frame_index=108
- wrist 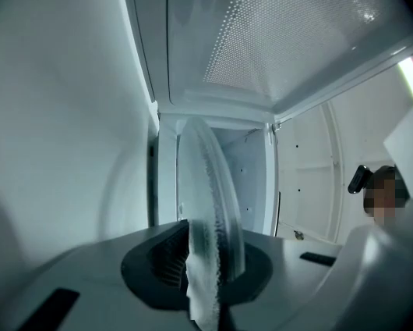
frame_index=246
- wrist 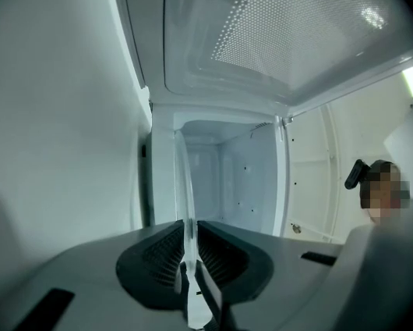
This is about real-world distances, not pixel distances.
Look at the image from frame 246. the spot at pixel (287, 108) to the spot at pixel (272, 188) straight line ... 140 mm.
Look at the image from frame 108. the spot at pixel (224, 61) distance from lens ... 90 mm.
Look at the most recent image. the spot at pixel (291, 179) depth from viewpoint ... 198 mm.
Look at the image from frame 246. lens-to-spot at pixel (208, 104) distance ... 143 mm.
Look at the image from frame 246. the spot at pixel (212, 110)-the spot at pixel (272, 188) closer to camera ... The spot at pixel (212, 110).
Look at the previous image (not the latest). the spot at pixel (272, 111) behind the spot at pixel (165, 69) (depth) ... 90 mm.
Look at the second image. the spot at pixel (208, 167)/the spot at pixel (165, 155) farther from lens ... The spot at pixel (208, 167).
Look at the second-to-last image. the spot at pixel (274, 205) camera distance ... 223 mm.
